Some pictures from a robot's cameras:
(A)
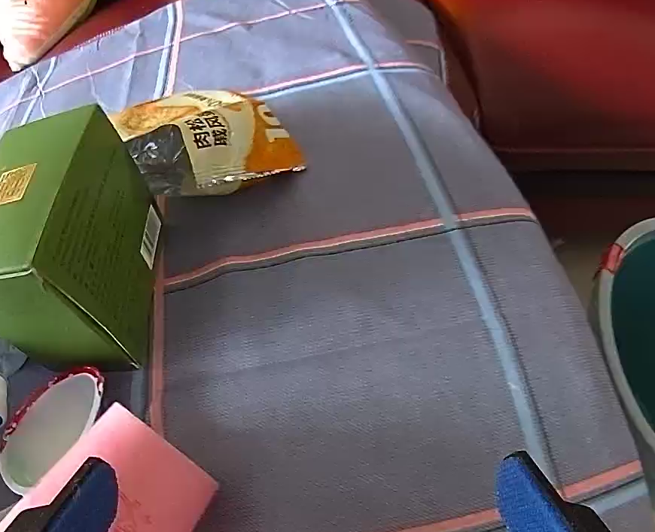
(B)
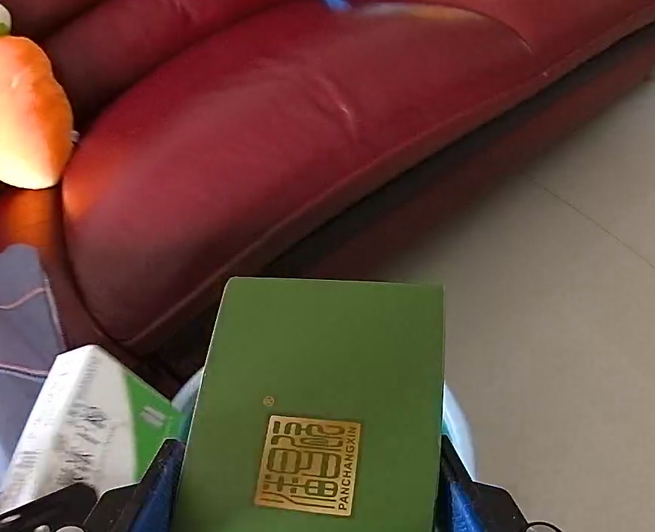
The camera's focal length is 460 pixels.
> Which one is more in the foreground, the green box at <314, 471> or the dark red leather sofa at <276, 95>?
green box
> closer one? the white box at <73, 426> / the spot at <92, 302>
white box at <73, 426>
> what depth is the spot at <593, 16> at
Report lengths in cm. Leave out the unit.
66
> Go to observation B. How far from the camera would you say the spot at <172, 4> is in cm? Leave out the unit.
84
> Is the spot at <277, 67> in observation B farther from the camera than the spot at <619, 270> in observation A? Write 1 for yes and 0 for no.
1
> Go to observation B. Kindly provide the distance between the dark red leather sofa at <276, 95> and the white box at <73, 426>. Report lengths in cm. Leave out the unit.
49
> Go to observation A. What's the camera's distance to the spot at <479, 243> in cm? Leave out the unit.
24
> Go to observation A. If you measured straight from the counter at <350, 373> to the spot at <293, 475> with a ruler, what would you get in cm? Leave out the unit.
5
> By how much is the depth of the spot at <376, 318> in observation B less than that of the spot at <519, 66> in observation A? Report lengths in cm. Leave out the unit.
36
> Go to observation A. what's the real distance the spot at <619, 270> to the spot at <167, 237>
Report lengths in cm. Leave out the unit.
31
